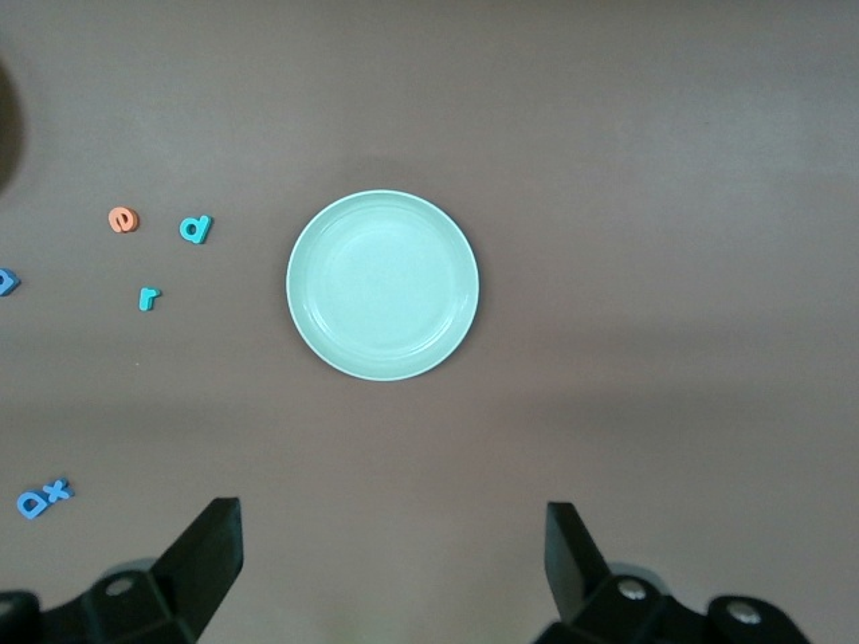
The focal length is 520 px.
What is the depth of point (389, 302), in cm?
56.3
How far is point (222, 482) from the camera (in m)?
0.603
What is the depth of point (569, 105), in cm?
53.0
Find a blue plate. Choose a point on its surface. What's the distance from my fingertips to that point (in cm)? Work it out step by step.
Where the fingertips would meet: pixel (398, 513), depth ≈ 16.4 cm
Blue plate: pixel (383, 285), depth ≈ 55.9 cm
Forward = object depth - fingertip depth = 55.9 - 16.4 = 39.5 cm
Right of the fingertips ≈ -4.2 cm
Down from the fingertips ≈ -10.2 cm
Total distance = sqrt(forward^2 + right^2 + down^2) = sqrt(39.5^2 + (-4.2)^2 + (-10.2)^2) = 41.0 cm
